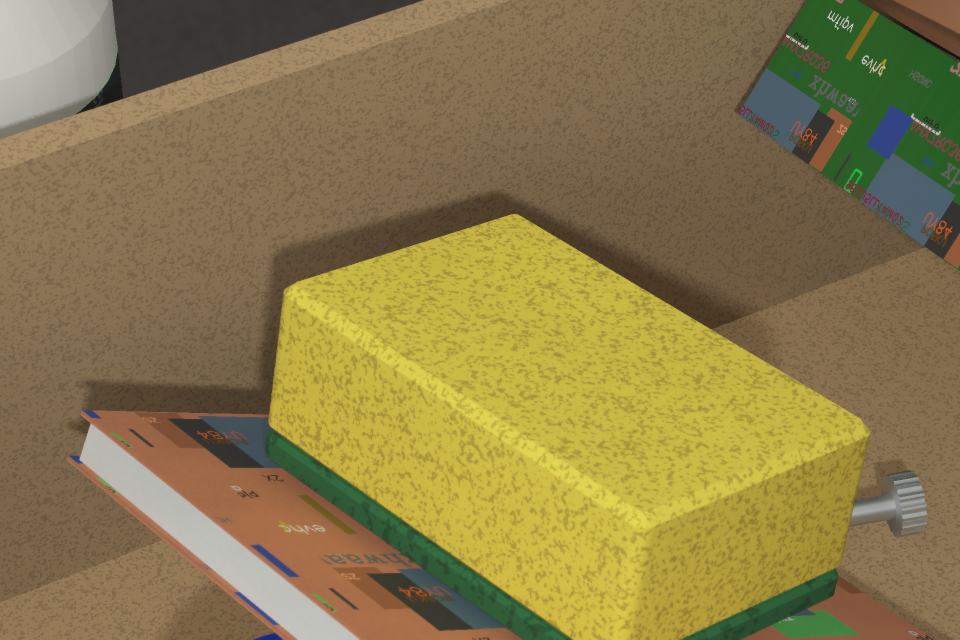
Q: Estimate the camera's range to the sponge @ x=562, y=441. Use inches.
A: around 22.1 in
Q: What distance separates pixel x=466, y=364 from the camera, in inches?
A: around 22.9 in
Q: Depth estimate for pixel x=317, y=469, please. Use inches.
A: around 23.9 in
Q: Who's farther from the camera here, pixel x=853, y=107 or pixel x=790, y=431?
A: pixel x=853, y=107
